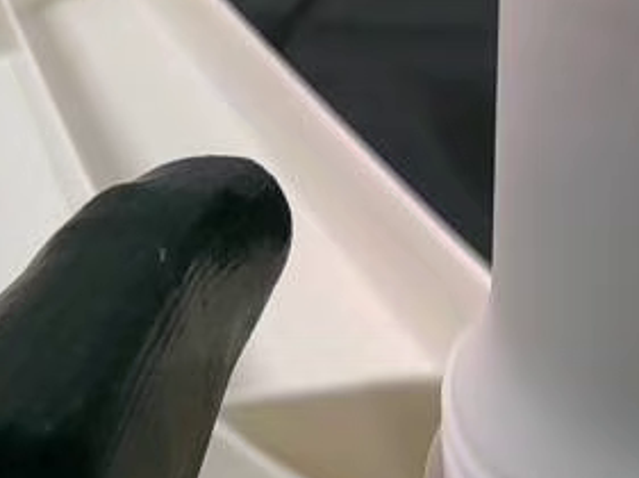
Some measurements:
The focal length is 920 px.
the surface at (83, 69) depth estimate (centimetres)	32.2
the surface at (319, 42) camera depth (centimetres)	33.5
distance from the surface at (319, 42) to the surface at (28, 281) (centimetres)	27.3
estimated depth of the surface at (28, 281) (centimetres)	7.3
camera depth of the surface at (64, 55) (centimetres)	33.1
